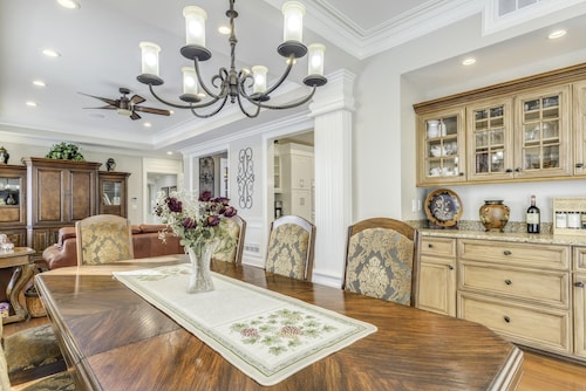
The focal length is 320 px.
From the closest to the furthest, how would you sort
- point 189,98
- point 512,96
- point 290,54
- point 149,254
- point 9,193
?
point 290,54 < point 189,98 < point 512,96 < point 149,254 < point 9,193

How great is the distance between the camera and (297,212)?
5872mm

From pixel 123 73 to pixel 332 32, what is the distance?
8.15ft

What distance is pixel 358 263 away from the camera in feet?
5.89

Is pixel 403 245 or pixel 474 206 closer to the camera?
pixel 403 245

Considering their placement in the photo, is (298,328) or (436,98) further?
(436,98)

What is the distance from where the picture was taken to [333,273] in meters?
3.15

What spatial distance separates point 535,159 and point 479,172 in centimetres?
40

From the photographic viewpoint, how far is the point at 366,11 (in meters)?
2.61

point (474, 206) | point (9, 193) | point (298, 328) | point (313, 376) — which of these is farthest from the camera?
point (9, 193)

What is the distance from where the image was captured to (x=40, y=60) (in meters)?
3.38

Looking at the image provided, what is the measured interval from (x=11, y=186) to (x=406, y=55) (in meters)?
6.72

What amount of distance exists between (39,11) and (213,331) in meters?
2.96

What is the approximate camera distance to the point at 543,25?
2.15 meters

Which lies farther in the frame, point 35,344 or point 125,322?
point 35,344

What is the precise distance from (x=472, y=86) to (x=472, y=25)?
0.76 meters

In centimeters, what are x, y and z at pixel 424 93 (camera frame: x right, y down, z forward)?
(138, -107, 334)

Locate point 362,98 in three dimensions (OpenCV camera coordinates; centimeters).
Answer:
(70, -97, 322)

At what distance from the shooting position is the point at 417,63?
9.10 ft

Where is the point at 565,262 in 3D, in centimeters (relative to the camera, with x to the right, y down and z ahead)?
(186, 46, 213)

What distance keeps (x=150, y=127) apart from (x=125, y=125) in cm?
43

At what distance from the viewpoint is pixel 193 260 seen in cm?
157

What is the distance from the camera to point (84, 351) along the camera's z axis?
969mm
